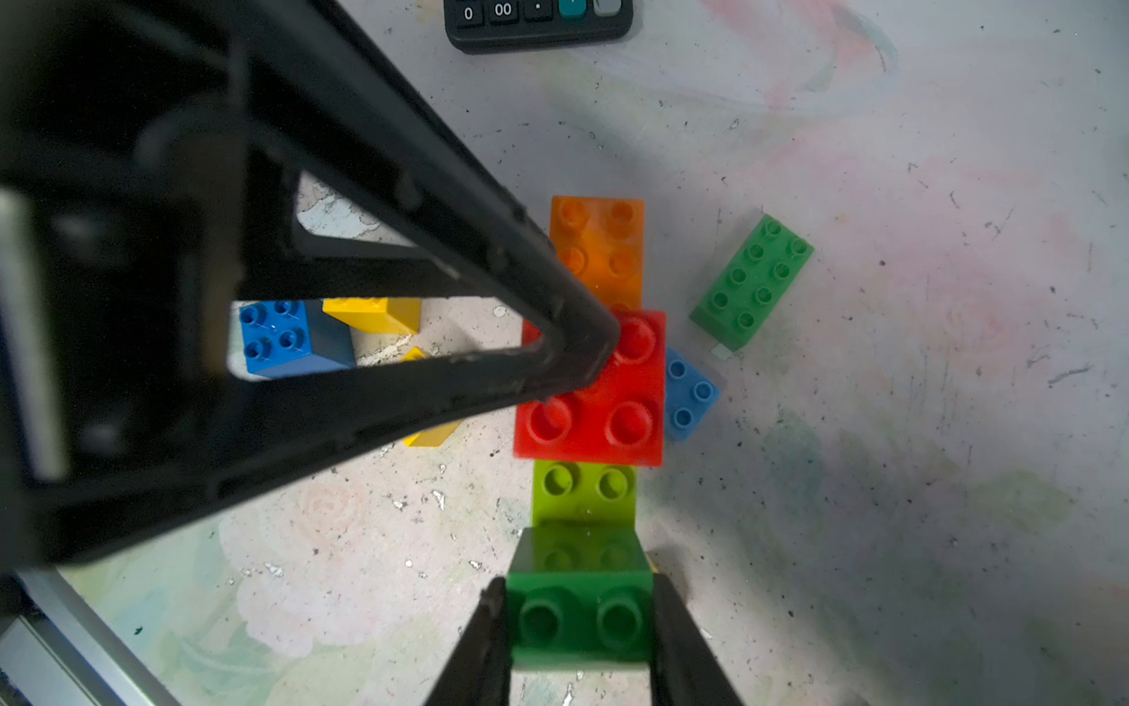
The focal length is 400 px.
Could you tell me the width of the green brick located at (731, 312)?
approximately 1.2 inches
Estimate the physical length of the green brick located at (731, 312) from the picture.
approximately 2.7 inches
What distance separates the green brick located at (731, 312) from the camera?
approximately 8.3 inches
